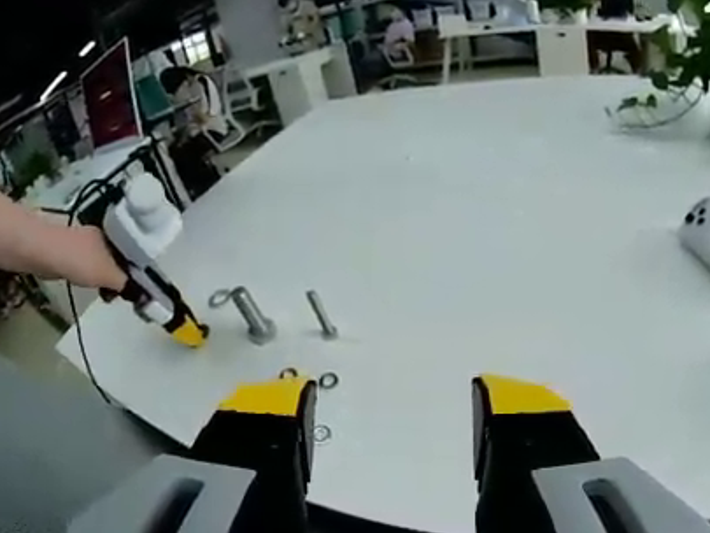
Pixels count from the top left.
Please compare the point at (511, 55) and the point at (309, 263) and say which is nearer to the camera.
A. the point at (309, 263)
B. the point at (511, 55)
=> A.
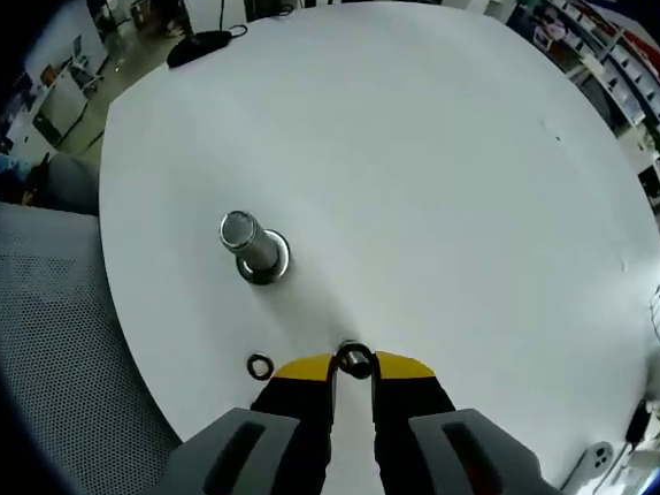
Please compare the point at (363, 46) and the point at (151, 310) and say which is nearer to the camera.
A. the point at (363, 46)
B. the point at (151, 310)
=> B.
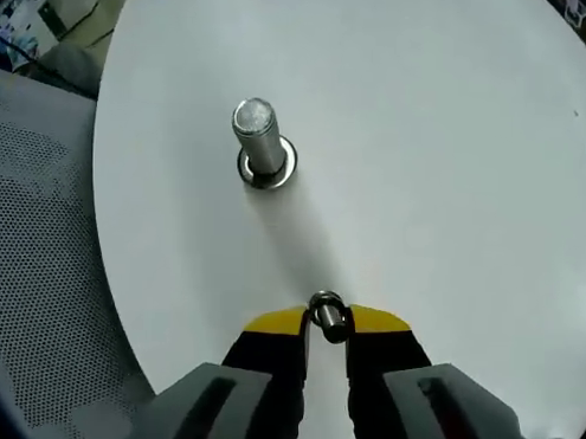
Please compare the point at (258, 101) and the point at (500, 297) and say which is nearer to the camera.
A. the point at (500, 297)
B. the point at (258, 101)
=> B.
